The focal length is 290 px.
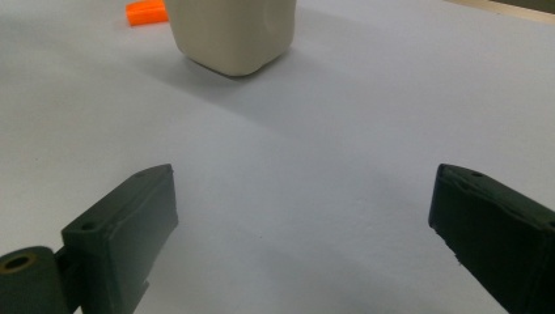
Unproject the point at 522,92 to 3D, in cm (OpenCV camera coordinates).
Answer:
(19.0, -5.0, 21.8)

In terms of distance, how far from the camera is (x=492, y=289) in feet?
0.237

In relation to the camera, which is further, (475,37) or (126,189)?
(475,37)

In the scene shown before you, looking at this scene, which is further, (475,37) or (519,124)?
(475,37)

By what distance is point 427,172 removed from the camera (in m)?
0.166

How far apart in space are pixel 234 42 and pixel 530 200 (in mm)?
181

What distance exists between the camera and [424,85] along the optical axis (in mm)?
222

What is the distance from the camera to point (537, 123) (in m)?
0.195

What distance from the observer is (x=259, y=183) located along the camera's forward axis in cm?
15.9

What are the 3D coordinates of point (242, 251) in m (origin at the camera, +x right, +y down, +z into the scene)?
(-0.016, 0.045, 0.134)

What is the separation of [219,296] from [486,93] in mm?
234

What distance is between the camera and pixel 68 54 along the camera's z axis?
24.8 cm

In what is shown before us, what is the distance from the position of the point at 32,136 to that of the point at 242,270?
0.543ft

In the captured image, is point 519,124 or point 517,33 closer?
point 519,124

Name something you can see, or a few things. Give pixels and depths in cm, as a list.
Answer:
- cup (229, 33): 19.1 cm

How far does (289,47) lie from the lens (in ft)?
0.847

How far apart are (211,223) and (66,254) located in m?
0.087

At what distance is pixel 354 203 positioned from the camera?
151 millimetres
